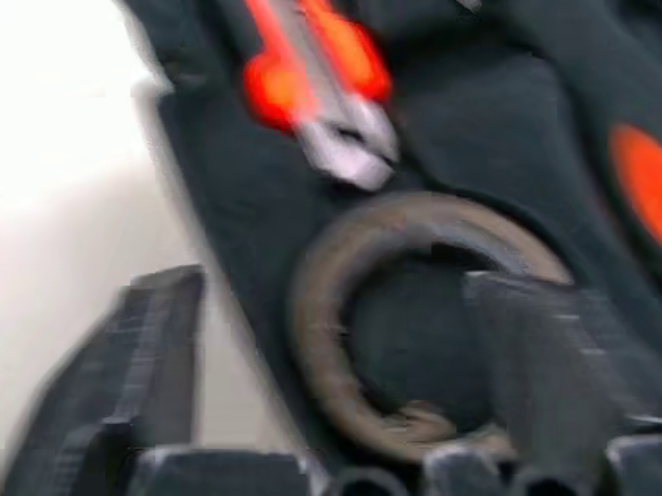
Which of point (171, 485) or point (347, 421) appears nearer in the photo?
point (171, 485)

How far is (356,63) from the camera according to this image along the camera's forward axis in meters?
0.142

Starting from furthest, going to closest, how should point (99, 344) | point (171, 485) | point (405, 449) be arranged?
point (405, 449) > point (99, 344) > point (171, 485)

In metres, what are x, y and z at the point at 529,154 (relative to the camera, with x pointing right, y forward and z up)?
(0.040, 0.129, 0.019)

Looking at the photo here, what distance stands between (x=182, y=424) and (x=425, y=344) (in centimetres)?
5.2

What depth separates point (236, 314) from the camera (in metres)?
0.117

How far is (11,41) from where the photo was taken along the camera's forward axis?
17.6 centimetres

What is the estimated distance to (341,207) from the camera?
131 millimetres

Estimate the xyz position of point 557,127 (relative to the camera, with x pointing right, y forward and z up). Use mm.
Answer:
(46, 130, 24)

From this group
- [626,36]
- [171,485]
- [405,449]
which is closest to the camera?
[171,485]

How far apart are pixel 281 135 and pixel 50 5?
0.095 metres

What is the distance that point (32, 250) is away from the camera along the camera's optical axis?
0.151 meters

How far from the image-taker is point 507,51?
0.475ft

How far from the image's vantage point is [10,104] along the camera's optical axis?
0.167m

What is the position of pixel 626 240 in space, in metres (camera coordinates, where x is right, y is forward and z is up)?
(0.057, 0.124, 0.001)

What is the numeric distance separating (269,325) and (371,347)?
2.1 centimetres

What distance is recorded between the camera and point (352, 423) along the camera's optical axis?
4.37 inches

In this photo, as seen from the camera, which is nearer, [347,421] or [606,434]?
[606,434]

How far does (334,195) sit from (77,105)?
0.266ft

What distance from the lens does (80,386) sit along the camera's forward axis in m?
0.069

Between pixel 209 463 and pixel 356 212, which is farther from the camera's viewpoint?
pixel 356 212

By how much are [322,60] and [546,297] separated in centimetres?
7.3

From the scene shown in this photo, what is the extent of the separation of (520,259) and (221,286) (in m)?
0.057
